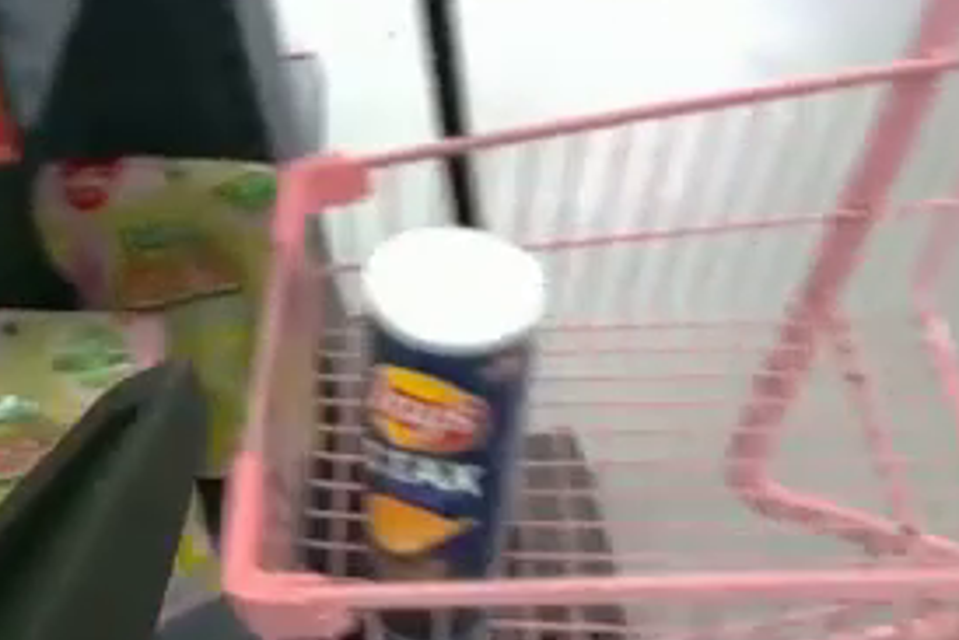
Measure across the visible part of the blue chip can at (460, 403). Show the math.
True span ~ 6.3 cm
Endpoints: (365, 403), (523, 403)
Span in the image = 523 - 365 = 158 px
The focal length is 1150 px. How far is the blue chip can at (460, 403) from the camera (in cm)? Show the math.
Depth = focal length * true span / span in the image = 1150 * 6.3 / 158 = 45.9 cm
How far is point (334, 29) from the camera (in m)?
2.011
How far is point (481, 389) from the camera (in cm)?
43.5
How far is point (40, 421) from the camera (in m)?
0.601
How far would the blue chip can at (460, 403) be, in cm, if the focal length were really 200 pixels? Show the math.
Depth = focal length * true span / span in the image = 200 * 6.3 / 158 = 8.0 cm
